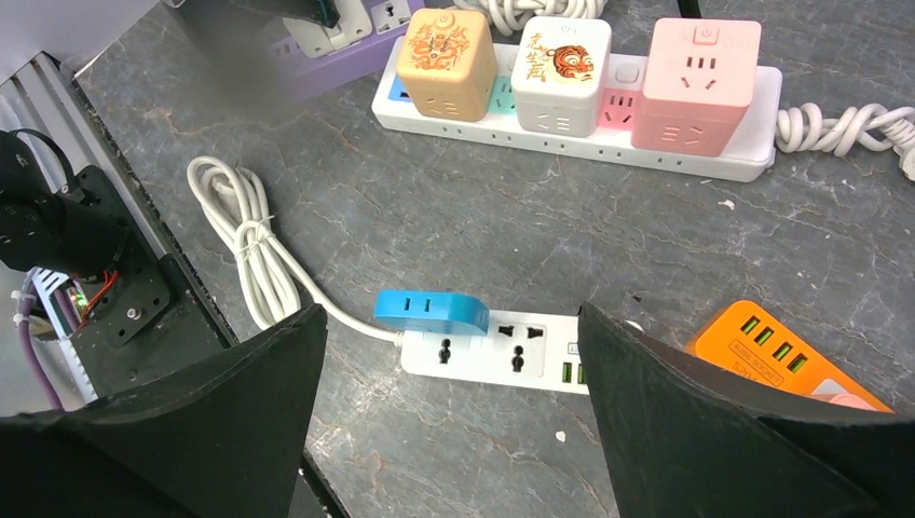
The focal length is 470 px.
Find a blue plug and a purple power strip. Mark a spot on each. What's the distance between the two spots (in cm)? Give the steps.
Blue plug: at (429, 312), depth ≈ 26.4 cm
Purple power strip: at (313, 76), depth ≈ 42.3 cm
Offset in the image plane ≈ 22.9 cm
Depth offset = 42.3 - 26.4 = 15.9 cm
Distance = √(offset in the image plane² + depth offset²) = √(22.9² + 15.9²) = 27.9 cm
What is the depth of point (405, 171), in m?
0.399
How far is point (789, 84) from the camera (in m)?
0.347
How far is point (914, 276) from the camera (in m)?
0.295
